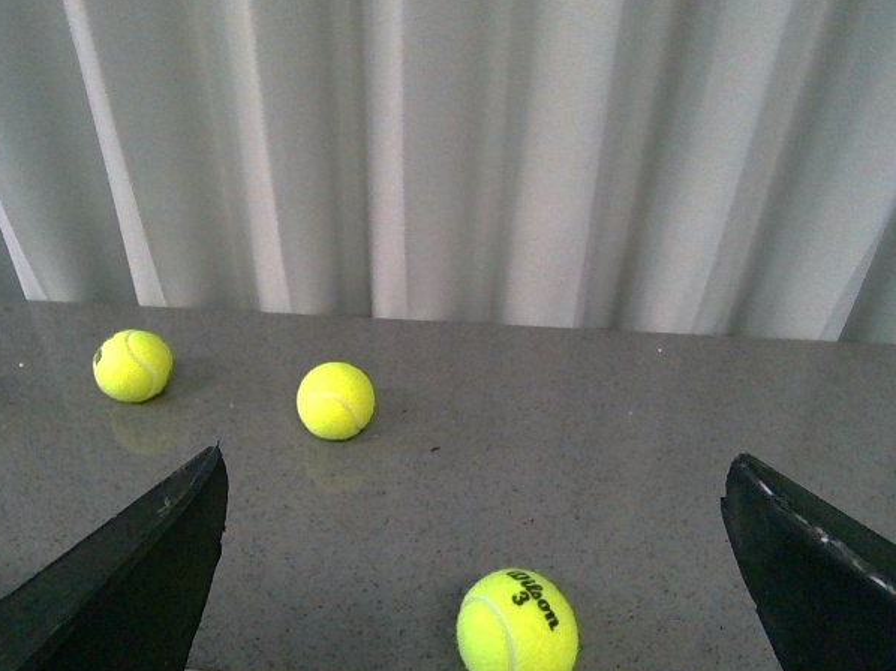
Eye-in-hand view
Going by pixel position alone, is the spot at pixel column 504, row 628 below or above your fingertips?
below
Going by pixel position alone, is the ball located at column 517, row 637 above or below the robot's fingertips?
below
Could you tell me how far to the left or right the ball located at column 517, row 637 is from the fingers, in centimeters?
4.5 right
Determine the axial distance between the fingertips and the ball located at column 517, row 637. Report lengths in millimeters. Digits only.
116
